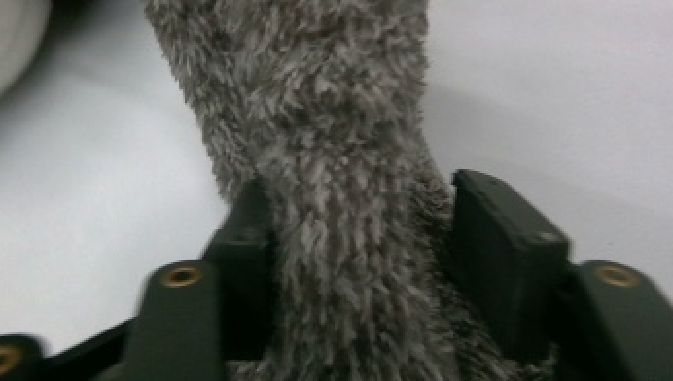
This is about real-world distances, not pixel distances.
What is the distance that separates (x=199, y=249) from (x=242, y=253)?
7.2cm

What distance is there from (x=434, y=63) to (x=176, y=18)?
0.275ft

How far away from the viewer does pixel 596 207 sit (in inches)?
4.42

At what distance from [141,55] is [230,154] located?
4.56 inches

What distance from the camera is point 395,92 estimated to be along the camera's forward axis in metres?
0.08

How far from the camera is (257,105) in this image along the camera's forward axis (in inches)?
3.16

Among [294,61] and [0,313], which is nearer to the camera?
[294,61]

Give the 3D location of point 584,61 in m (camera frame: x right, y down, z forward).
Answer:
(0.076, -0.040, 0.127)

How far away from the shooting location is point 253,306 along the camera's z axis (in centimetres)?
7.3

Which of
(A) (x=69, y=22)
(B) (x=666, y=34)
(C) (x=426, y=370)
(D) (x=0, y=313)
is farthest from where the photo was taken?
(A) (x=69, y=22)

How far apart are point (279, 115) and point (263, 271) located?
0.03 m

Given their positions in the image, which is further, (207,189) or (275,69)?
(207,189)

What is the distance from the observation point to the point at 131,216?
0.506ft

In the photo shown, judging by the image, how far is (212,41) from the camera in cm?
9.5

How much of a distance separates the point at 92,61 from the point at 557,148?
194 millimetres

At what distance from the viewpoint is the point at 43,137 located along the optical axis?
0.18m

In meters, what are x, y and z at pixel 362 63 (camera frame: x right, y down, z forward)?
(0.005, -0.023, 0.075)

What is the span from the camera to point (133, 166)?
16.3 centimetres

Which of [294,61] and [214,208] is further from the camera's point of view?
[214,208]

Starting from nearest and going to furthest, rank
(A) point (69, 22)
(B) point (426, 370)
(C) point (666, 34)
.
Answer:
(B) point (426, 370), (C) point (666, 34), (A) point (69, 22)

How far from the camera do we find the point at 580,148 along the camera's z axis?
0.12 metres

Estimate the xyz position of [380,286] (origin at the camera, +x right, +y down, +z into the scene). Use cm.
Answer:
(0.8, 1.7, 7.4)

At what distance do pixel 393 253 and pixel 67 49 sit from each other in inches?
7.97
